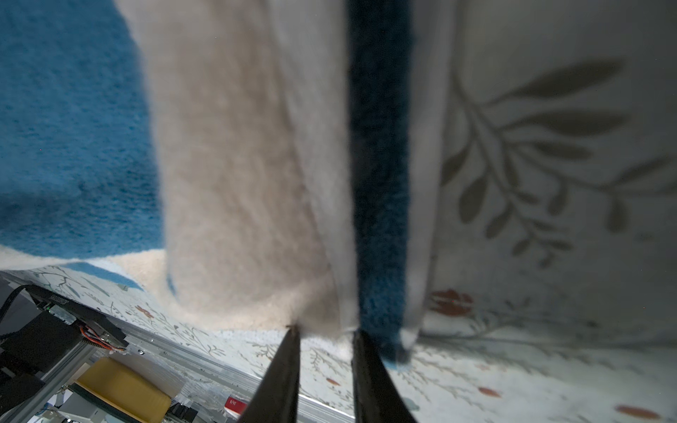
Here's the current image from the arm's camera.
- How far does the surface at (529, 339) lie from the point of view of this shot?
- 0.066 metres
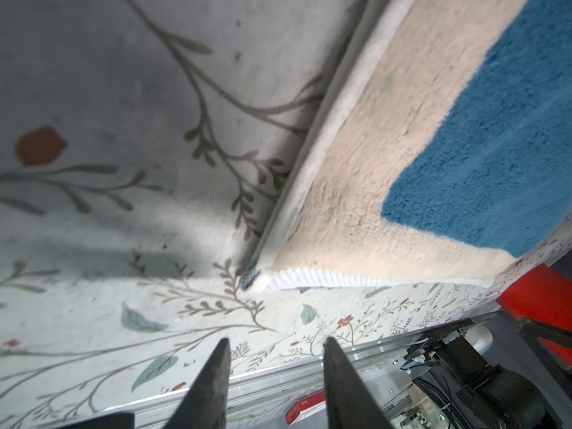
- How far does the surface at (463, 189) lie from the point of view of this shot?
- 0.138 metres
